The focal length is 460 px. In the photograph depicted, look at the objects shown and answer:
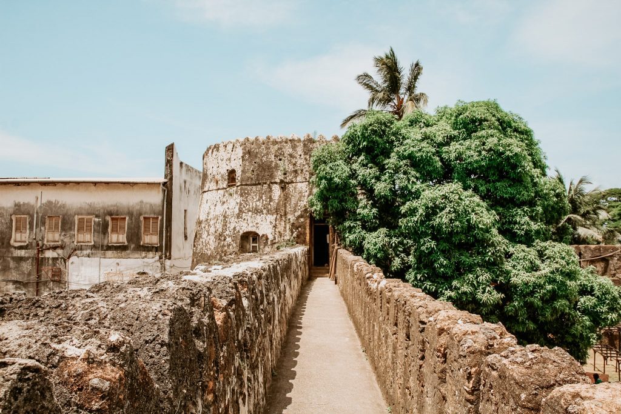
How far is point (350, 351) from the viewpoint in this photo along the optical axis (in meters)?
9.38

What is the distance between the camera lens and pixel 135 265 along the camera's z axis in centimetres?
2494

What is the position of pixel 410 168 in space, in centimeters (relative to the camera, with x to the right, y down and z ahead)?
(392, -149, 1784)

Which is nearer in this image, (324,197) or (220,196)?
(324,197)

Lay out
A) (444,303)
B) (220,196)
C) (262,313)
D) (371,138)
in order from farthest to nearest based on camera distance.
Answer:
1. (220,196)
2. (371,138)
3. (262,313)
4. (444,303)

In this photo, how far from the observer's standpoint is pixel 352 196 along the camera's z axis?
20078 mm

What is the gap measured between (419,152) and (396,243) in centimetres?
365

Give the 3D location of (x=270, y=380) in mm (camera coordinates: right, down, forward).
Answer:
(-625, 2690, 7078)

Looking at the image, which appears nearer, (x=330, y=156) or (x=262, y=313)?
(x=262, y=313)

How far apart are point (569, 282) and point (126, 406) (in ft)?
54.7

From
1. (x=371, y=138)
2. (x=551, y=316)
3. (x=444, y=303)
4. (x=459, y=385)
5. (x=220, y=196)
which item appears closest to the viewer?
(x=459, y=385)

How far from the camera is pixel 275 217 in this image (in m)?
23.6

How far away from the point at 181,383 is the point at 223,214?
22.5 metres

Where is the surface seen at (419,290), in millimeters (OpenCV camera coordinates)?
(1374, 1056, 5762)

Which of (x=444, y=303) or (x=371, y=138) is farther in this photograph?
(x=371, y=138)

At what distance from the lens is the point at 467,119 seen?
694 inches

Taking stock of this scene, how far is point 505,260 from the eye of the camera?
15477 mm

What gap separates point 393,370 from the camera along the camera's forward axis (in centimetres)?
590

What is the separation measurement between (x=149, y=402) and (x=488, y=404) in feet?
6.28

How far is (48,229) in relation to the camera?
1009 inches

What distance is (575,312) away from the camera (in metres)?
15.9

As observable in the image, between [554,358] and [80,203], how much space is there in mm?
27009

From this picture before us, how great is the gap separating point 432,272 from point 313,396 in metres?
9.90
